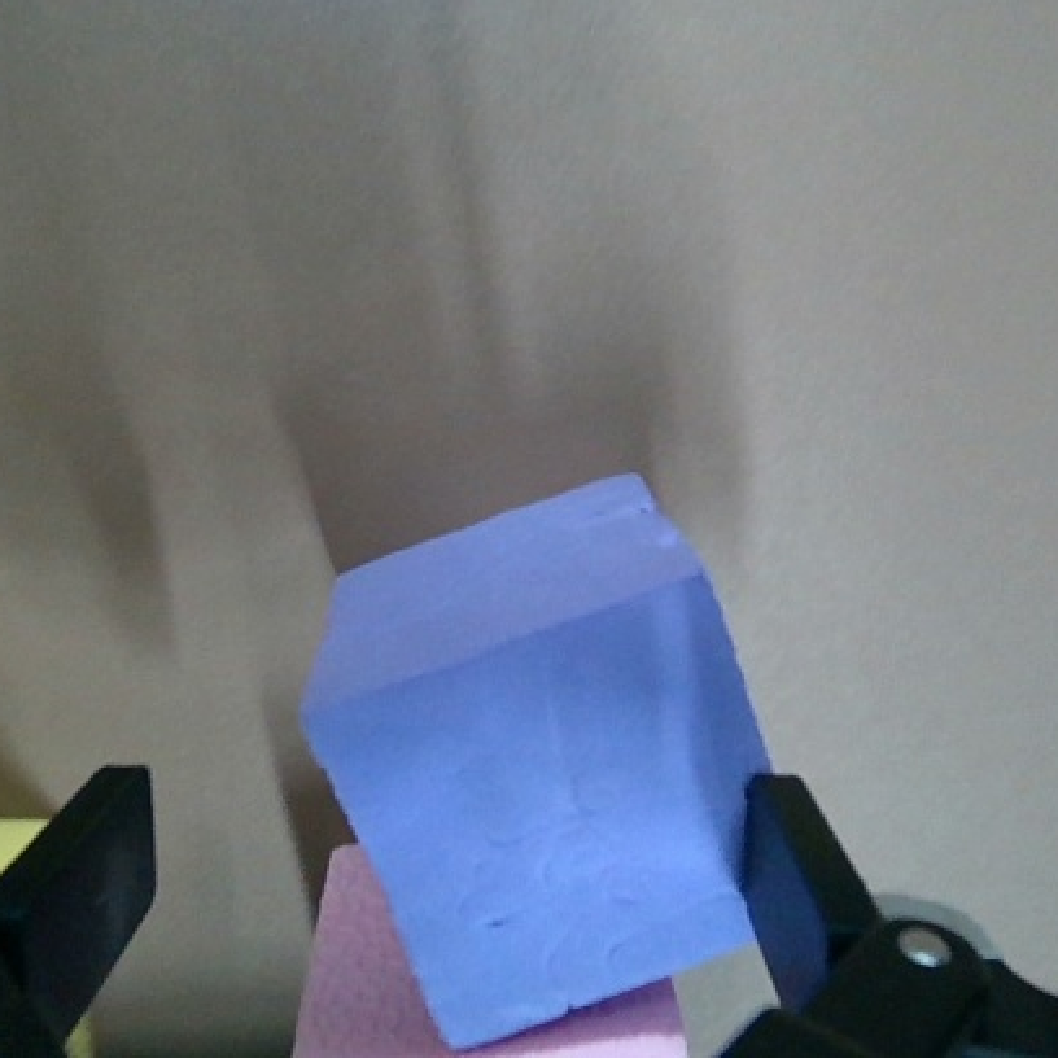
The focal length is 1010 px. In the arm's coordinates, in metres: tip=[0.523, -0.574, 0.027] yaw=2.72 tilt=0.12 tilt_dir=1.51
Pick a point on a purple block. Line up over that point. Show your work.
Purple block: pixel (532, 727)
Where the gripper would land: (450, 826)
Gap right in the picture: about 0.012 m
Gap up in the picture: about 0.029 m
Picture right, in the arm's axes = (cos(yaw), sin(yaw)) = (cos(2.72), sin(2.72)) = (-0.912, 0.409)
Picture up, in the arm's axes = (-sin(yaw), cos(yaw)) = (-0.409, -0.912)
Move = gap right * picture right + gap up * picture up = 0.012 * (-0.912, 0.409) + 0.029 * (-0.409, -0.912) = (-0.023, -0.022) m
New position = tip + move = (0.523, -0.574) + (-0.023, -0.022) = (0.500, -0.596) m
Length of the move = sqrt((-0.023)^2 + (-0.022)^2) = 0.032 m
Lined up to begin with (within 0.02 m)? 0.032 >= 0.02, so no
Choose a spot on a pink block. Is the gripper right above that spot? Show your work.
Pink block: pixel (364, 1007)
Where the gripper would land: (450, 826)
Gap right in the picture: about -0.014 m
Gap up in the picture: about -0.024 m
Picture right, in the arm's axes = (cos(yaw), sin(yaw)) = (cos(2.72), sin(2.72)) = (-0.912, 0.409)
Picture up, in the arm's axes = (-sin(yaw), cos(yaw)) = (-0.409, -0.912)
Move = gap right * picture right + gap up * picture up = -0.014 * (-0.912, 0.409) + (-0.024) * (-0.409, -0.912) = (0.023, 0.016) m
New position = tip + move = (0.523, -0.574) + (0.023, 0.016) = (0.546, -0.558) m
Length of the move = sqrt(0.023^2 + 0.016^2) = 0.028 m
Lined up (within 0.02 m)? 0.028 >= 0.02, so no
